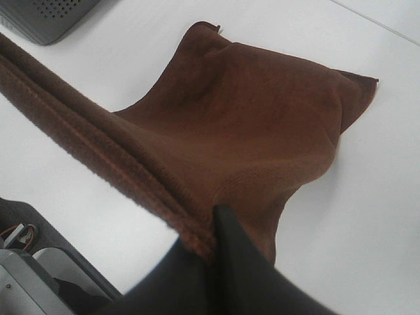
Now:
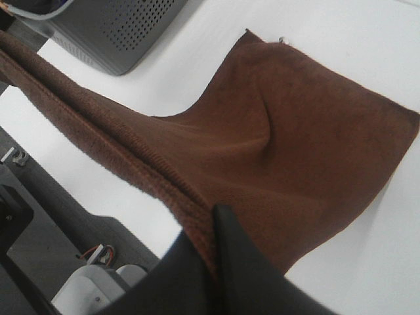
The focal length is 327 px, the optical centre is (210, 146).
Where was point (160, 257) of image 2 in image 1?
[76, 249]
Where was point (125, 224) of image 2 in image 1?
[40, 212]
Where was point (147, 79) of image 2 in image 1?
[76, 53]
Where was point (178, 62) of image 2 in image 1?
[113, 38]
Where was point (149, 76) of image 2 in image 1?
[80, 50]
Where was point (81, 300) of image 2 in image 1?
out of view
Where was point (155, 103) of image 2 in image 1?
[84, 81]
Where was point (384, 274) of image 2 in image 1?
[294, 272]
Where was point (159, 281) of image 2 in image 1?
on the gripper
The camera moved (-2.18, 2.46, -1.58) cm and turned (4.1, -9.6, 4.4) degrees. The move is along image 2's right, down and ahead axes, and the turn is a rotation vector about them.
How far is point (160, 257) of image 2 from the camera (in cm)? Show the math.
In image 1: (76, 249)
Lens distortion: small
Without the rotation = (76, 249) rotated by (-4.1, 9.6, -4.4) degrees = (143, 277)
Disparity in y = 277 − 257 = 20 px
Pixels from centre = 277 − 146 = 131 px
Depth = (focal length × move down − pixels from centre × move ahead) ÷ disparity = (327 × 2.46 − 131 × (-1.58)) ÷ 20 = (804.42 − (-206.98)) ÷ 20 = 1011.4 ÷ 20 = 50.6 cm
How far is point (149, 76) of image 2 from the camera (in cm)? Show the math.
In image 1: (80, 50)
Lens distortion: small
Without the rotation = (80, 50) rotated by (-4.1, 9.6, -4.4) degrees = (136, 87)
Disparity in x = 136 − 149 = -13 px
Pixels from centre = 136 − 210 = -74 px
Depth = (focal length × move right − pixels from centre × move ahead) ÷ disparity = (327 × (-2.18) − (-74) × (-1.58)) ÷ (-13) = (-712.86 − 116.92) ÷ (-13) = -829.78 ÷ (-13) = 63.8 cm
